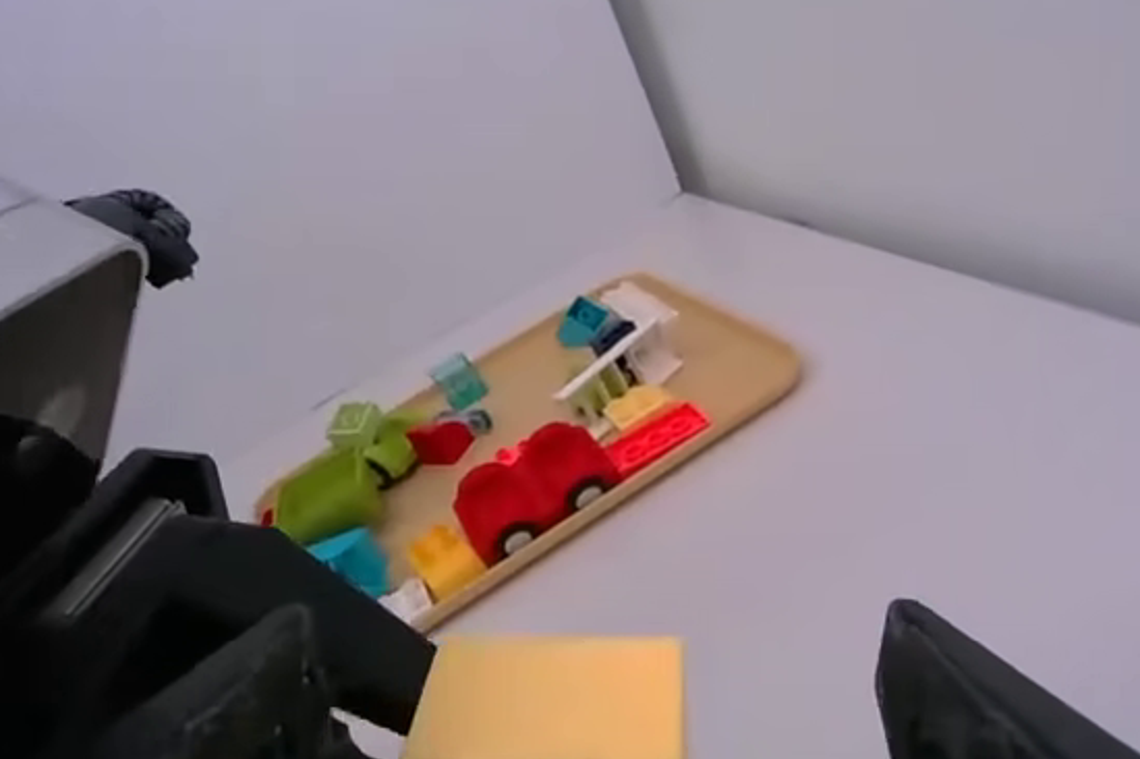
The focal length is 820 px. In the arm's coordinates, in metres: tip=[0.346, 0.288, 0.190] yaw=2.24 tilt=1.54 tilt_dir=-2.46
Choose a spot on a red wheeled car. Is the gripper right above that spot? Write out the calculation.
Red wheeled car: at (506, 502)
Spot straight below the gripper: (614, 672)
Error right in the image ≈ -0.137 m
Error up in the image ≈ 0.319 m
Image right, in the arm's axes = (cos(yaw), sin(yaw)) = (cos(2.24), sin(2.24)) = (-0.620, 0.784)
Image up, in the arm's axes = (-sin(yaw), cos(yaw)) = (-0.784, -0.620)
Move = error right * image right + error up * image up = -0.137 * (-0.620, 0.784) + 0.319 * (-0.784, -0.620) = (-0.165, -0.305) m
Goal = tip + move = (0.346, 0.288) + (-0.165, -0.305) = (0.181, -0.017) m
Length of the move = sqrt((-0.165)^2 + (-0.305)^2) = 0.347 m
Lined up (within 0.02 m)? 0.347 >= 0.02, so no
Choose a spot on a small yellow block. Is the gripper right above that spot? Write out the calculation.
Small yellow block: at (442, 558)
Spot straight below the gripper: (614, 672)
Error right in the image ≈ -0.180 m
Error up in the image ≈ 0.295 m
Image right, in the arm's axes = (cos(yaw), sin(yaw)) = (cos(2.24), sin(2.24)) = (-0.620, 0.784)
Image up, in the arm's axes = (-sin(yaw), cos(yaw)) = (-0.784, -0.620)
Move = error right * image right + error up * image up = -0.180 * (-0.620, 0.784) + 0.295 * (-0.784, -0.620) = (-0.120, -0.324) m
Goal = tip + move = (0.346, 0.288) + (-0.120, -0.324) = (0.226, -0.036) m
Length of the move = sqrt((-0.120)^2 + (-0.324)^2) = 0.346 m
Lined up (within 0.02 m)? 0.346 >= 0.02, so no
